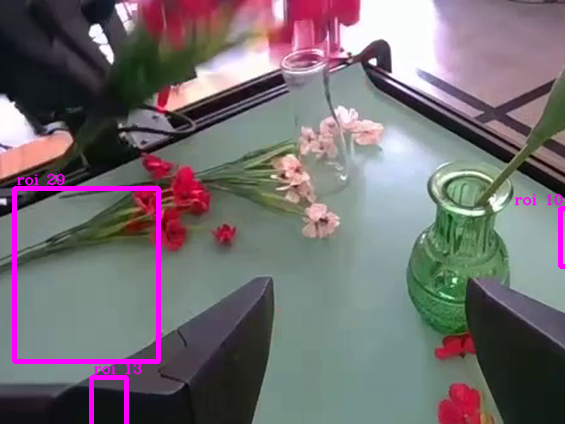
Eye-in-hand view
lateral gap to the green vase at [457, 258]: 65 mm to the right
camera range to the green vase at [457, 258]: 272 mm
